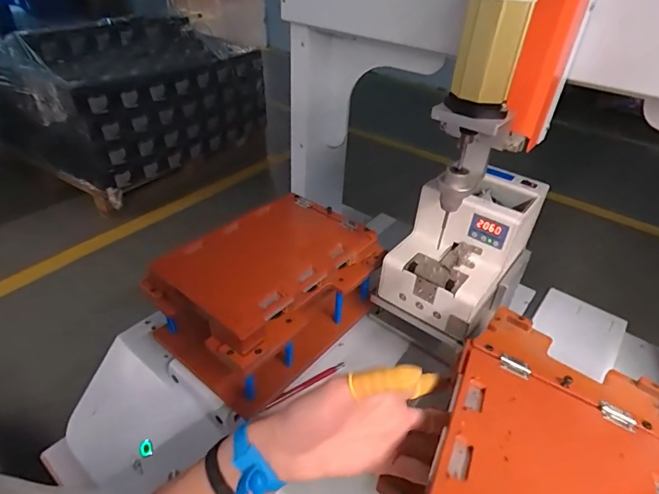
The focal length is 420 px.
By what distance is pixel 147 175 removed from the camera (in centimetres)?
211.3

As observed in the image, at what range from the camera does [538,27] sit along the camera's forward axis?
356 millimetres

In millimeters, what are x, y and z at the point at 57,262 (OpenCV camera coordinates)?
(-1113, 62, 1729)

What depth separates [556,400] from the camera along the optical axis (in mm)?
341

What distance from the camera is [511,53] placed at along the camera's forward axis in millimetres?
355

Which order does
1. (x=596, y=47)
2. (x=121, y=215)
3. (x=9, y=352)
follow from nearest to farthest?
(x=596, y=47)
(x=9, y=352)
(x=121, y=215)

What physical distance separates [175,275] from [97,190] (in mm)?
1762

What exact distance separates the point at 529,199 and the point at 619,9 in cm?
23.0

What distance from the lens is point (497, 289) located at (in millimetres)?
547

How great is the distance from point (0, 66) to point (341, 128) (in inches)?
80.41

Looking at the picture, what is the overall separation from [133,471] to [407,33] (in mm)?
784

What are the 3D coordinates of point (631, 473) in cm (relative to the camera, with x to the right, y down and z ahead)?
(21.4, 16.1, 30.0)

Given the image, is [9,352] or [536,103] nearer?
[536,103]

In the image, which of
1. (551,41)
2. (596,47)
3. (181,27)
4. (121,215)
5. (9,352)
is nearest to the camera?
(551,41)

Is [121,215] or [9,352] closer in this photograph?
[9,352]

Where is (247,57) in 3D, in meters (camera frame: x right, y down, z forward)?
(-0.444, -1.029, 2.286)

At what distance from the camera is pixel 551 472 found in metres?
0.29

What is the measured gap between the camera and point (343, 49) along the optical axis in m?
0.64

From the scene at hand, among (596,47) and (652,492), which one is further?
(596,47)

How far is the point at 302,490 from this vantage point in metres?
0.46

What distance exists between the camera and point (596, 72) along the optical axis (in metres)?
0.42

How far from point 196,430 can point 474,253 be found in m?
0.42

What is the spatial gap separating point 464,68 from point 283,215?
310mm
